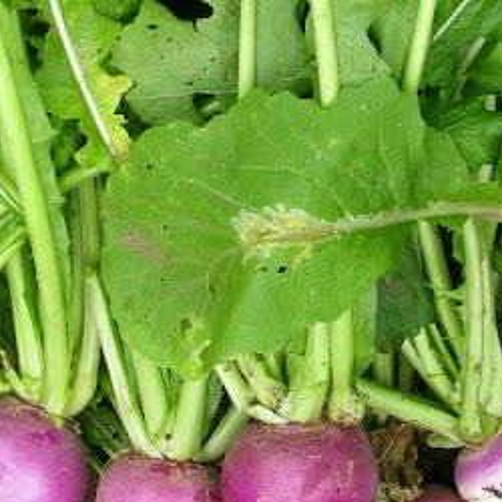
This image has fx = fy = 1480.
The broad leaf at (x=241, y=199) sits 548 mm from the camera.
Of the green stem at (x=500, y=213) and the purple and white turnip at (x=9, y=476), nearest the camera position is the green stem.
